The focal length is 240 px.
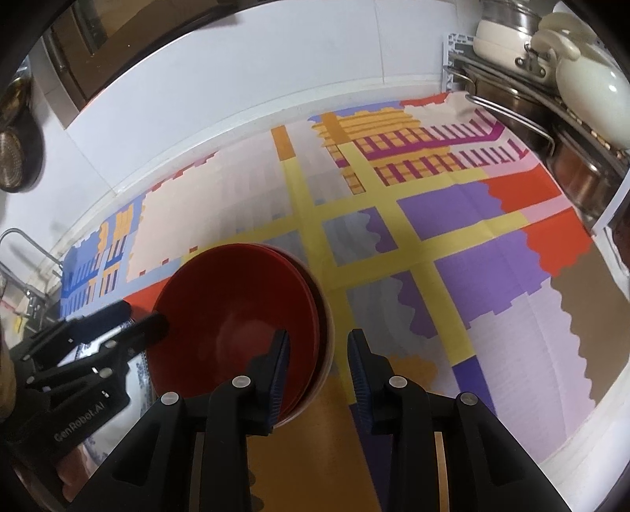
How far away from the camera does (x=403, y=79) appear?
1.106ft

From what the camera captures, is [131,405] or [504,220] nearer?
[131,405]

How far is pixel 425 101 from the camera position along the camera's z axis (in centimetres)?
35.3

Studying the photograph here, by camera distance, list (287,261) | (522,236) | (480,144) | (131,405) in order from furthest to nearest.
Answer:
(480,144) → (522,236) → (131,405) → (287,261)

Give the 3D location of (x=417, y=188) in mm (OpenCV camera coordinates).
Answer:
(115, -96, 257)

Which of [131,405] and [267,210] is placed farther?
[267,210]

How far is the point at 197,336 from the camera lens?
6.33 inches

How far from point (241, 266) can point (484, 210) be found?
259 millimetres

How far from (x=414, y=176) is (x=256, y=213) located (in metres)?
0.200

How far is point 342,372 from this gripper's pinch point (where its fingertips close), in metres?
0.069

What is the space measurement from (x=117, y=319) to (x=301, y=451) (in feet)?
0.582

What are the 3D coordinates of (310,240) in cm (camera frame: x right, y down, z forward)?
(-0.8, -3.1, 24.8)

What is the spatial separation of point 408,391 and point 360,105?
0.450 m

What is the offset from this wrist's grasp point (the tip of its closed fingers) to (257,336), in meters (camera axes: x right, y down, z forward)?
(-0.045, 0.010, 0.037)

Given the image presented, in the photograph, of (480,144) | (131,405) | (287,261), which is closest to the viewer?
(287,261)

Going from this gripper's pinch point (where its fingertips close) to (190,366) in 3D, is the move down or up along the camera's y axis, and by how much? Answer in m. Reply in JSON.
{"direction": "down", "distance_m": 0.032}

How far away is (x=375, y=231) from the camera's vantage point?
0.782 ft

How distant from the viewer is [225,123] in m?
0.343

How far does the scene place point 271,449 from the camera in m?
0.156

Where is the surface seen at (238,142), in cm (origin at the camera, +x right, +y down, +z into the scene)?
(-14.1, -22.3, 36.5)

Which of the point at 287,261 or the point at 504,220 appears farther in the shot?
the point at 504,220

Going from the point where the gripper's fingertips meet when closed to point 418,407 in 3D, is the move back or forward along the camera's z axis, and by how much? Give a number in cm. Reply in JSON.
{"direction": "back", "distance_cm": 6.6}

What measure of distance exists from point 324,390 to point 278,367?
0.342 ft

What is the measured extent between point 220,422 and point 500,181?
36.8 cm

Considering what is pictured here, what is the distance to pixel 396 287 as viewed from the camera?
20.6cm

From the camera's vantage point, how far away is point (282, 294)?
0.508 ft

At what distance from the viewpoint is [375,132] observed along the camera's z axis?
328 mm
